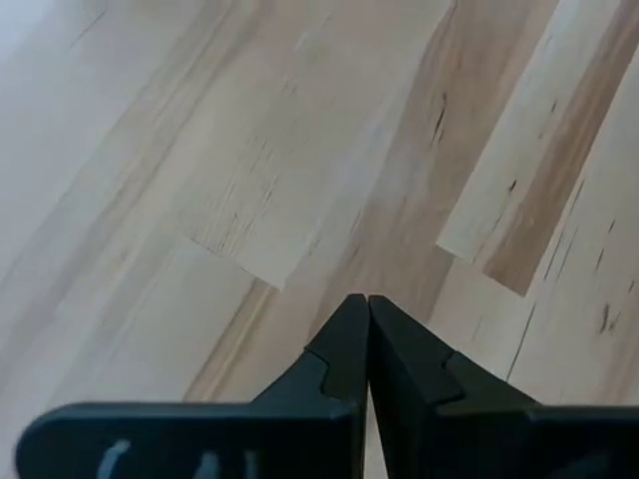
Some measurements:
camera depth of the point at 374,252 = 6.7 inches
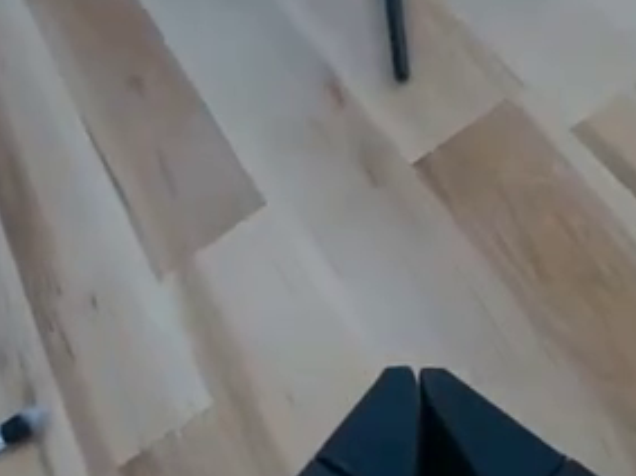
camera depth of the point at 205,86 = 10.8 inches
